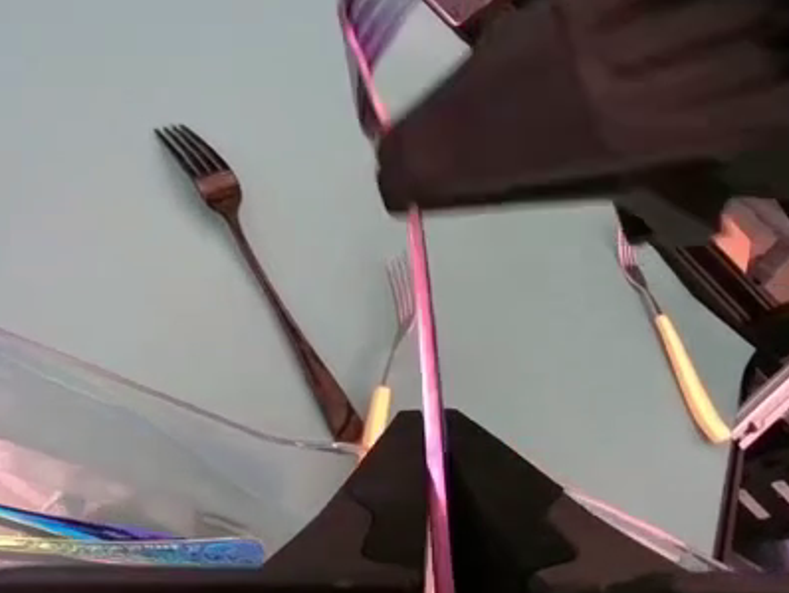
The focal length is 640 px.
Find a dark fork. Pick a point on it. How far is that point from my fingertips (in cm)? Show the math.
Where the fingertips would meet: pixel (424, 436), depth ≈ 11.0 cm
Dark fork: pixel (302, 350), depth ≈ 35.2 cm
Forward = object depth - fingertip depth = 35.2 - 11.0 = 24.2 cm
Right of the fingertips ≈ -4.4 cm
Down from the fingertips ≈ -0.5 cm
Total distance = sqrt(forward^2 + right^2 + down^2) = sqrt(24.2^2 + (-4.4)^2 + (-0.5)^2) = 24.6 cm
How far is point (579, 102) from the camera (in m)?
0.100
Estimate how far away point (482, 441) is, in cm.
9.2
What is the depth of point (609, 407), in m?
0.465
